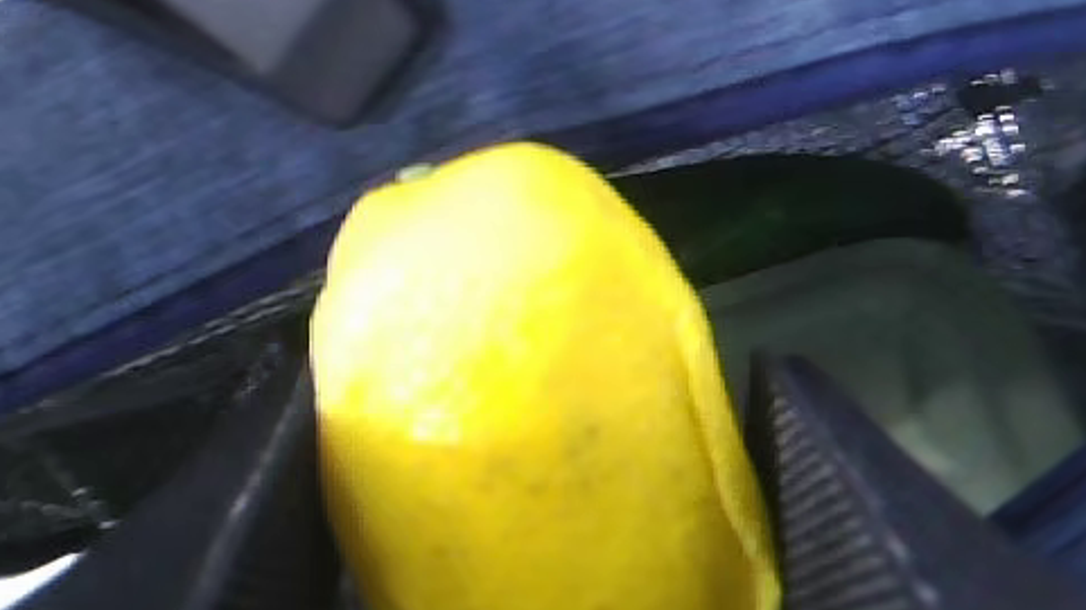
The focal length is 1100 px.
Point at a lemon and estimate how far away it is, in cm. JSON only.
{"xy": [540, 491], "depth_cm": 9.6}
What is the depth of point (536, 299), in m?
0.099
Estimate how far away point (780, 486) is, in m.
0.105
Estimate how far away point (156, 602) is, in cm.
7.4
